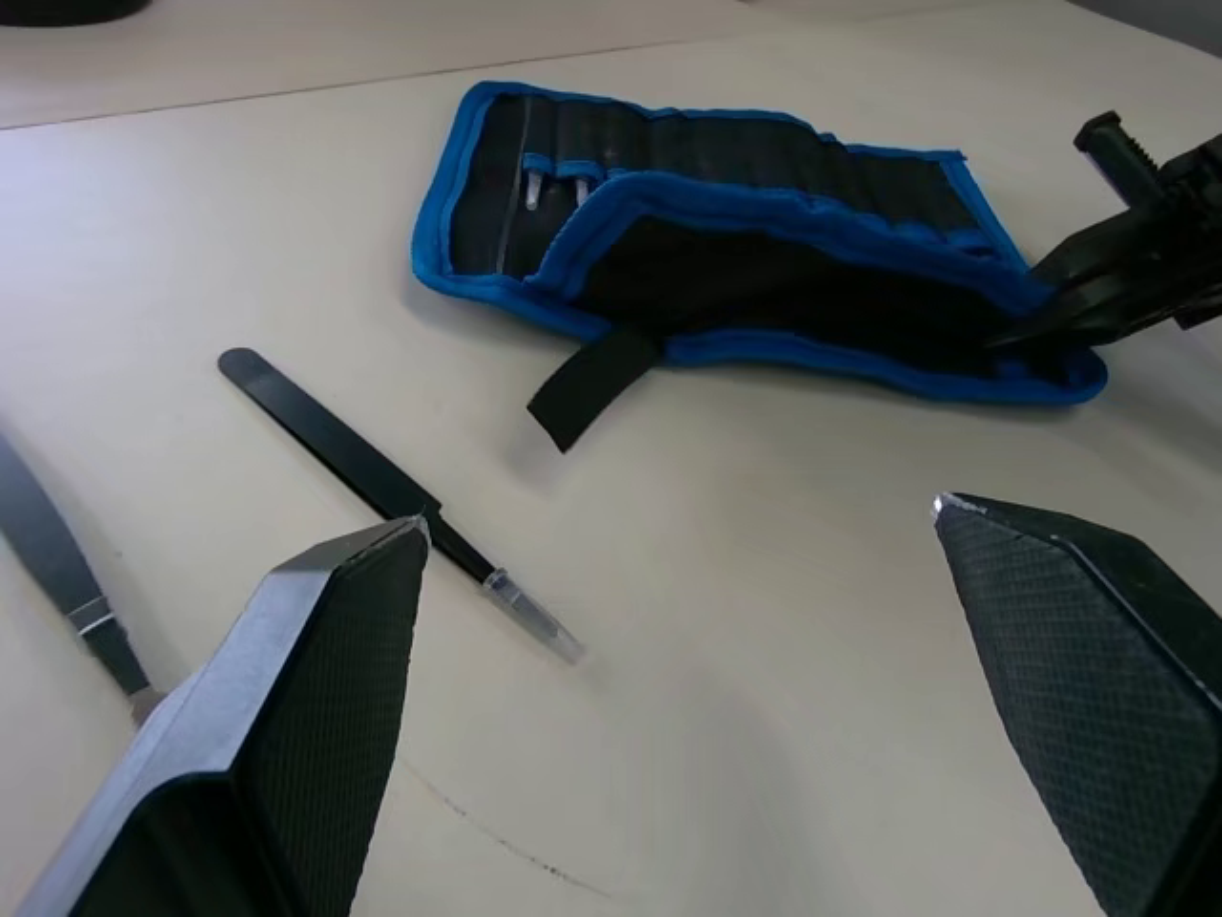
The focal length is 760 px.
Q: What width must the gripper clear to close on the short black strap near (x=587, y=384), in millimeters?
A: 16
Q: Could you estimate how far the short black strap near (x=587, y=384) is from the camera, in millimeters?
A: 193
